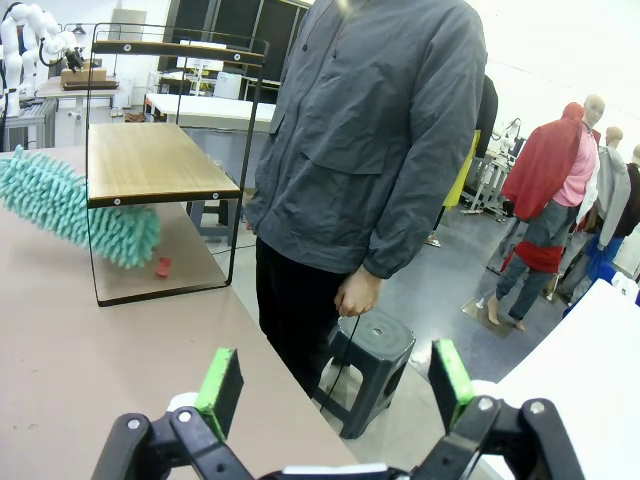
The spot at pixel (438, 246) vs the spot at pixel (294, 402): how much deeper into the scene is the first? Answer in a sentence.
How much farther the spot at pixel (438, 246) is than the spot at pixel (294, 402) from the camera: 2.77m.
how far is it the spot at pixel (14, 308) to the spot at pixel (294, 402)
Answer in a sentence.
The distance from the spot at pixel (14, 308) to the spot at pixel (294, 402) is 0.41m.
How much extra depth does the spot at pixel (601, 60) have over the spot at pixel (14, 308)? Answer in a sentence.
The distance from the camera to the spot at pixel (601, 60) minus the distance to the spot at pixel (14, 308) comes out to 3.15m.
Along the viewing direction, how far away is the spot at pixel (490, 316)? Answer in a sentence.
The spot at pixel (490, 316) has a depth from the camera of 2.24m.
